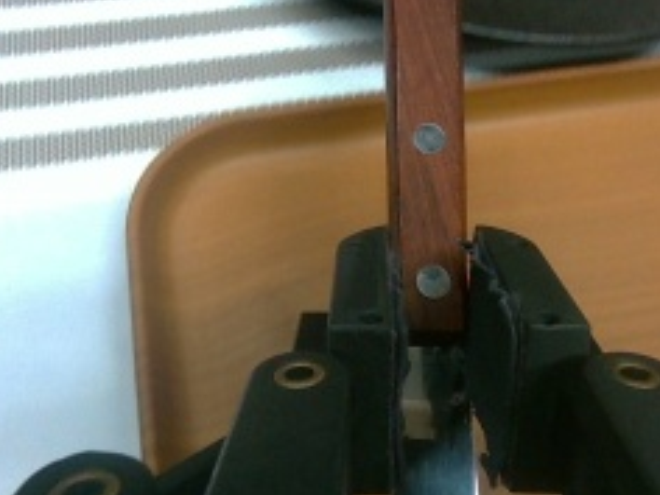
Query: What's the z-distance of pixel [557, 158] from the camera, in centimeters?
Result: 17.7 cm
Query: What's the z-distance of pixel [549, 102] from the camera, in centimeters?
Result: 18.3 cm
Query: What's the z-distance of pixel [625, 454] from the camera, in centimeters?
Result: 5.8 cm
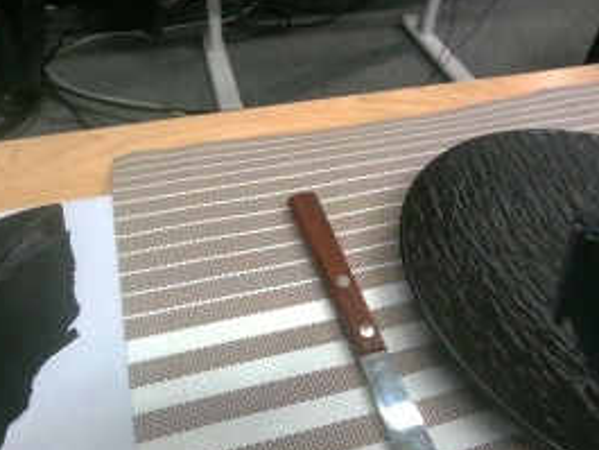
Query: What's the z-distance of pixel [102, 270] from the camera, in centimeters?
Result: 23.9 cm
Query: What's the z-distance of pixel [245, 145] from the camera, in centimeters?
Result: 32.2 cm
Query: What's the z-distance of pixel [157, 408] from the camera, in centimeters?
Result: 19.4 cm
